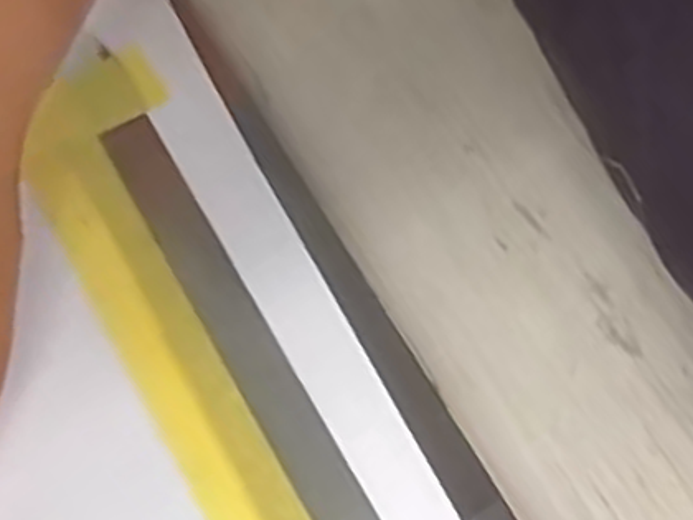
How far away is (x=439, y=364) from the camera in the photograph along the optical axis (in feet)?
1.055

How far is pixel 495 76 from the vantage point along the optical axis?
0.364 metres

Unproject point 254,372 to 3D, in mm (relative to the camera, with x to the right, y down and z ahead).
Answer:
(-25, 32, 308)

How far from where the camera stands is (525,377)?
315 millimetres

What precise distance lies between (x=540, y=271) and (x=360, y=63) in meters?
0.098

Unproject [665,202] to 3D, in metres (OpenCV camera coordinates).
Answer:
(0.082, -0.015, 0.264)

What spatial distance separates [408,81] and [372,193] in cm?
4.5

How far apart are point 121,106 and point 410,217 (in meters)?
0.096

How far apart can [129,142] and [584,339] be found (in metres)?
0.154

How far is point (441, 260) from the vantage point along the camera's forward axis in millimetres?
335

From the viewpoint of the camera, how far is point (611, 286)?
0.323 metres

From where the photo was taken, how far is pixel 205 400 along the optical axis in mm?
306

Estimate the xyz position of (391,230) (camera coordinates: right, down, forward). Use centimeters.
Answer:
(1.5, -0.9, 34.3)

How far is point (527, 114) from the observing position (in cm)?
35.5

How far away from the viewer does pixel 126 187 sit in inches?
13.37

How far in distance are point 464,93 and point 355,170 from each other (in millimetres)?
47

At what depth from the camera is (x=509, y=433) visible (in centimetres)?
31.0
